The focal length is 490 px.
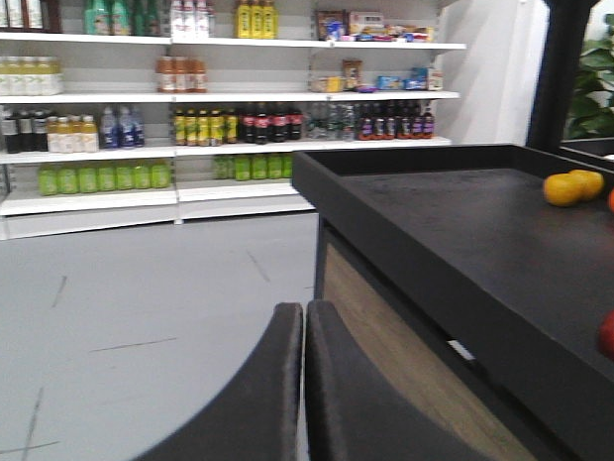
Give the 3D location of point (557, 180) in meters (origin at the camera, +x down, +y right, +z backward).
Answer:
(-0.114, 0.574, -1.136)

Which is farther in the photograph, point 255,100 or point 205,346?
point 255,100

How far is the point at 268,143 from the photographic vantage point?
2.981 meters

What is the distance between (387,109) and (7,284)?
2.336 meters

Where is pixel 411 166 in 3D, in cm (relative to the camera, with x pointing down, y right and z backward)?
(-18.4, 29.8, -139.7)

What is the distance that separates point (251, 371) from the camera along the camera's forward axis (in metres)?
0.085

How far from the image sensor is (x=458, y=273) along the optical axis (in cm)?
64.5

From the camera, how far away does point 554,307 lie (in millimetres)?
705

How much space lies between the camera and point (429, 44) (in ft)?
9.734

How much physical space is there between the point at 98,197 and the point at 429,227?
2270 millimetres

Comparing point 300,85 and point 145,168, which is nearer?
point 145,168

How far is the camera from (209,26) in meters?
2.671

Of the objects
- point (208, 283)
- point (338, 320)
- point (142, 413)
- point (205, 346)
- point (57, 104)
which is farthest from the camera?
point (57, 104)

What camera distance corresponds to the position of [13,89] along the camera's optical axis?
239.7 centimetres

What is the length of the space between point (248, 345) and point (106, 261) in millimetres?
994

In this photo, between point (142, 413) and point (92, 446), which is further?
point (142, 413)

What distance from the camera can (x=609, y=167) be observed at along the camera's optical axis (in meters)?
1.306

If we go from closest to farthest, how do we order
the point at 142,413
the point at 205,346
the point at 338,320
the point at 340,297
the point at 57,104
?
the point at 338,320 → the point at 340,297 → the point at 142,413 → the point at 205,346 → the point at 57,104

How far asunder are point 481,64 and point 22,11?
259.1 cm

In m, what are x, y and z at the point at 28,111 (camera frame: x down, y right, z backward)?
(-0.630, -1.474, -2.574)

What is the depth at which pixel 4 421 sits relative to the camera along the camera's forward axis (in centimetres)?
136.6

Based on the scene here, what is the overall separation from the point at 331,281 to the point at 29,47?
230.6cm

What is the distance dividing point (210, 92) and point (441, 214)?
2.177 m
